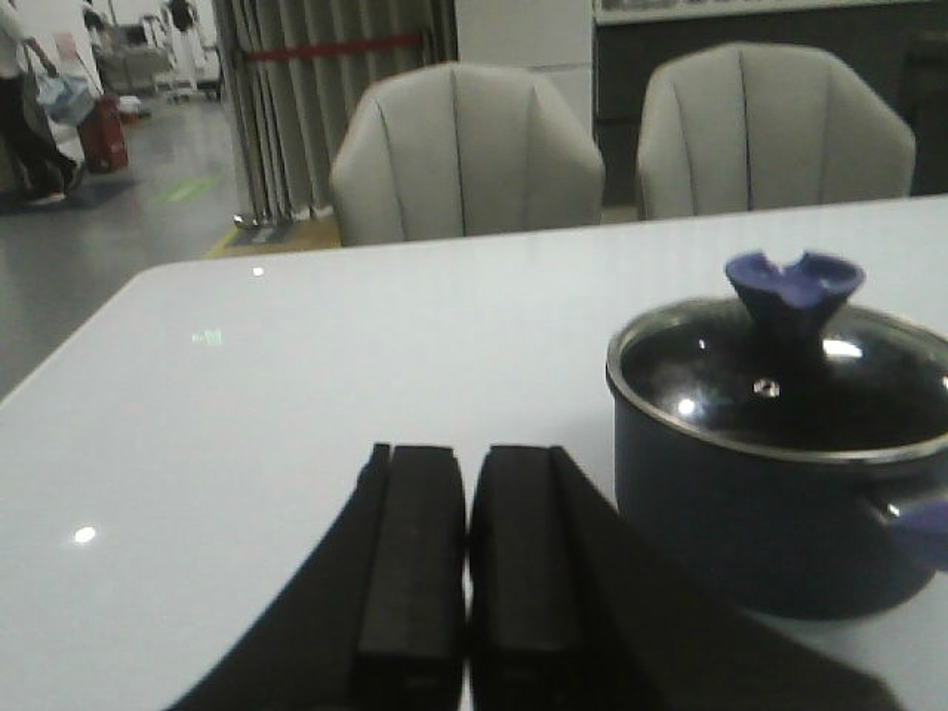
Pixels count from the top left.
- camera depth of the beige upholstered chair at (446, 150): 1352 mm
